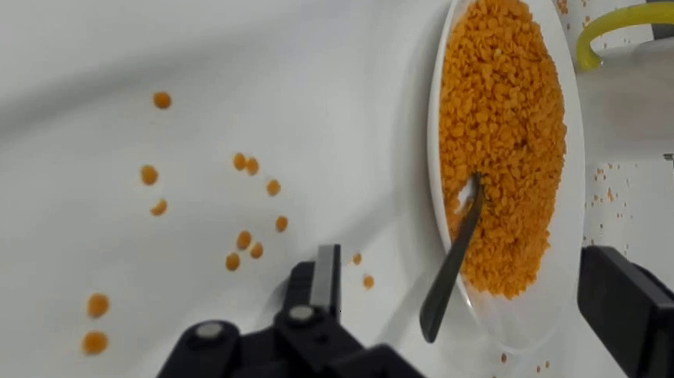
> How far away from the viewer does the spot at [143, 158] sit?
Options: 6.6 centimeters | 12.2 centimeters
12.2 centimeters
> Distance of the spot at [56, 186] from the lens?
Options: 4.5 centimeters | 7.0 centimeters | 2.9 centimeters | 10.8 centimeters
10.8 centimeters
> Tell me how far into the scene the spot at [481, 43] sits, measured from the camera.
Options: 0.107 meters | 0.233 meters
0.233 meters
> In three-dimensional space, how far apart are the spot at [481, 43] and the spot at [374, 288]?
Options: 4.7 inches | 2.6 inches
4.7 inches
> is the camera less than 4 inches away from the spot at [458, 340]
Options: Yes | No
No
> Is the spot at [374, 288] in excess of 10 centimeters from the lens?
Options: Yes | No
Yes
